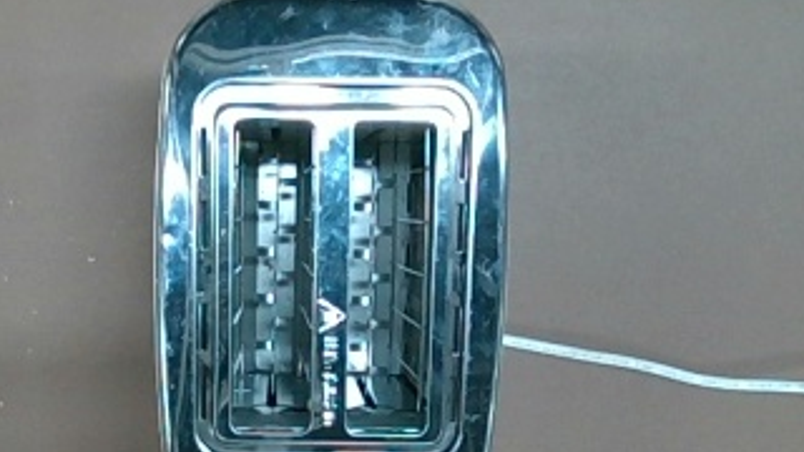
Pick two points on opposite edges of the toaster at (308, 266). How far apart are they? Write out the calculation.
Physical size ≈ 15.3 cm
Opposite edges: (154, 266), (503, 266)
Apparent size = 503 − 154 = 349 px
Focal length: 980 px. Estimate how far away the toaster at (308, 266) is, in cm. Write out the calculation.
Depth = focal length × physical size ÷ apparent size = 980 × 15.3 ÷ 349 = 43.0 cm
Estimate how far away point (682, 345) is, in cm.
60.9
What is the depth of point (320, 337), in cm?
43.3
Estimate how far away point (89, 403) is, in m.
0.62
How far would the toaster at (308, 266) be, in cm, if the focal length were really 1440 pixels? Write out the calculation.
Depth = focal length × physical size ÷ apparent size = 1440 × 15.3 ÷ 349 = 63.1 cm
